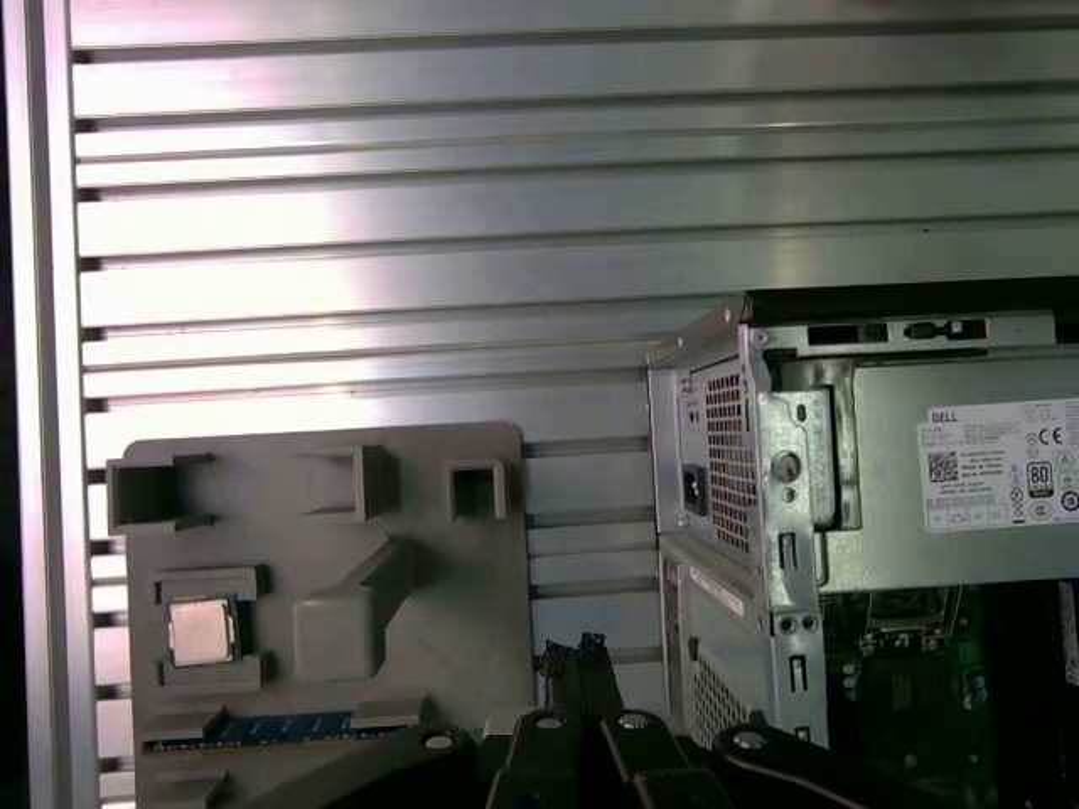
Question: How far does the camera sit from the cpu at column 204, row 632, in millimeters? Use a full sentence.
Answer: The cpu at column 204, row 632 has a depth from the camera of 349 mm.

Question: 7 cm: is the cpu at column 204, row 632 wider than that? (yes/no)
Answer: No.

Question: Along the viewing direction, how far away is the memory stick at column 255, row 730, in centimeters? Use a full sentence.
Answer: In this image, the depth of the memory stick at column 255, row 730 is roughly 34.8 cm.

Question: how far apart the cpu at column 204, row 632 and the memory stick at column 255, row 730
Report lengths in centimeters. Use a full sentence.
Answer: A straight line from the cpu at column 204, row 632 to the memory stick at column 255, row 730 would be 5.8 cm long.

